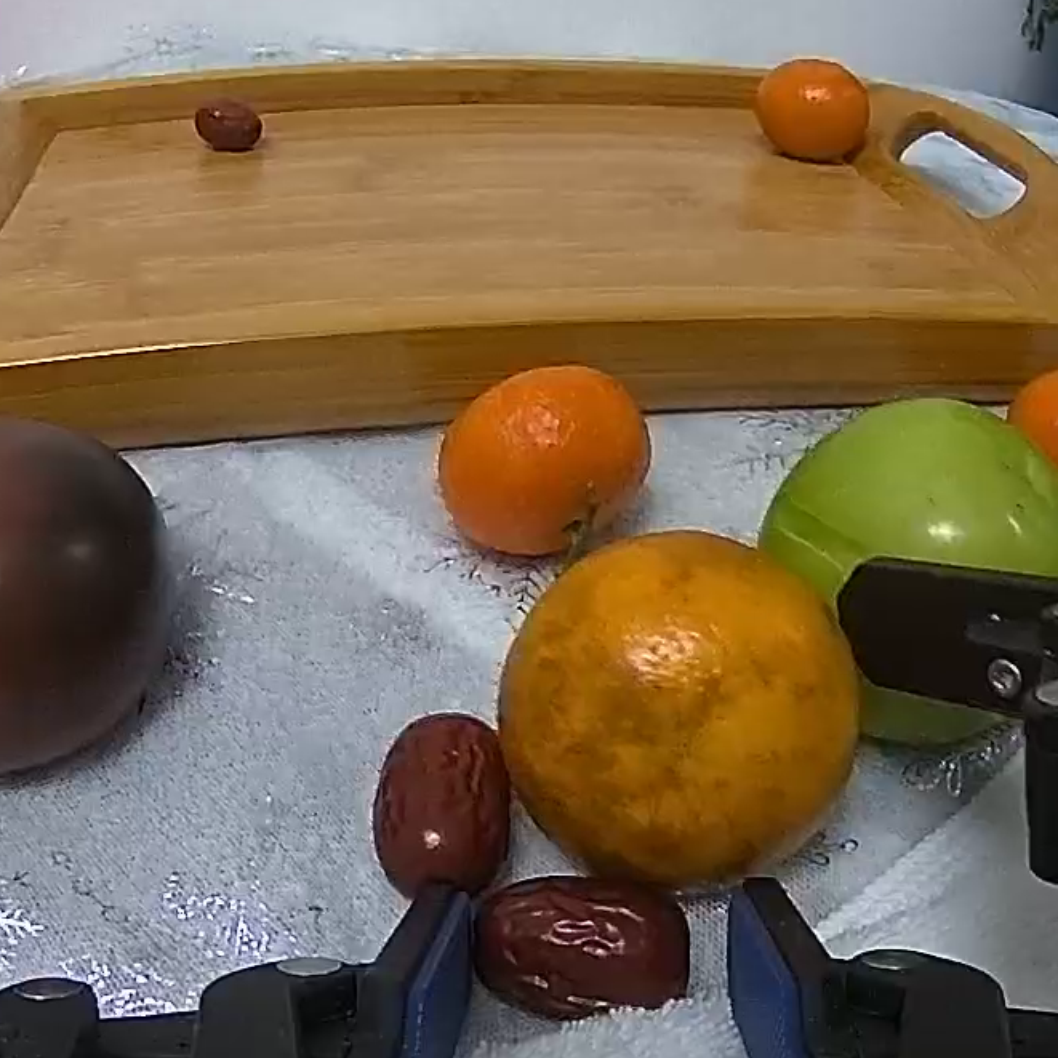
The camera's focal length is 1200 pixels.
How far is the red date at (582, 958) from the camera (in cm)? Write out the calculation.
True span ≈ 2.0 cm
Edge pixels: (582, 877), (582, 1018)
Span in the image = 1018 - 877 = 141 px
Distance = focal length × true span / span in the image = 1200 × 2.0 / 141 = 17.0 cm
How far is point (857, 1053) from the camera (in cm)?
9.7
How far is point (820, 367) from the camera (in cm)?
27.1
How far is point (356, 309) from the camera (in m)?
0.242
